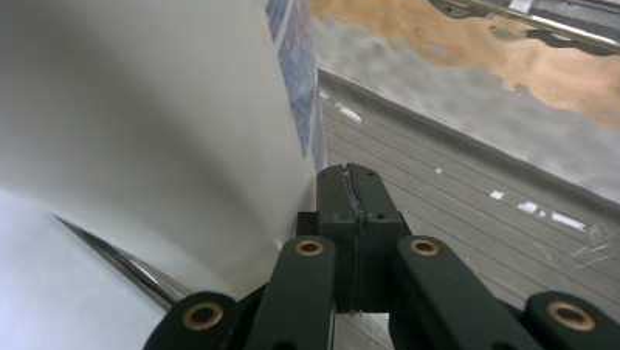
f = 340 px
(1) What depth would a depth sensor at the camera report for point (11, 333), in centimeters?
Solution: 15.6 cm
(2) what depth is point (65, 302) at
(in centimeters)
Solution: 16.1 cm
(3) What distance is there between point (44, 264) and point (22, 339), in centimeters?
Solution: 3.4 cm
(4) I'm checking: point (44, 264) further than 10 cm from the camera? (Y/N)
Solution: Y
(5) Could you work out the distance between point (456, 223) and point (11, 333), in centimeters?
Solution: 21.4 cm
(6) distance from camera to point (22, 339), in centimeters?
Solution: 15.5 cm
